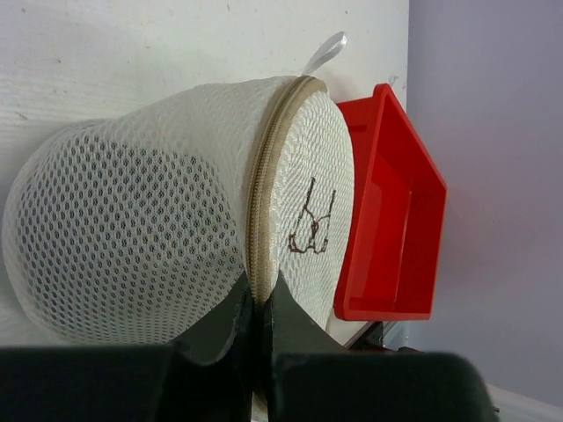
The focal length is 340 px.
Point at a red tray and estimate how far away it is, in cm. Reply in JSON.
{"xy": [388, 276], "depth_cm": 70.3}
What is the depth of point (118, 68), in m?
0.23
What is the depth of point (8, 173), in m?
0.19
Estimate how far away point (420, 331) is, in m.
0.83
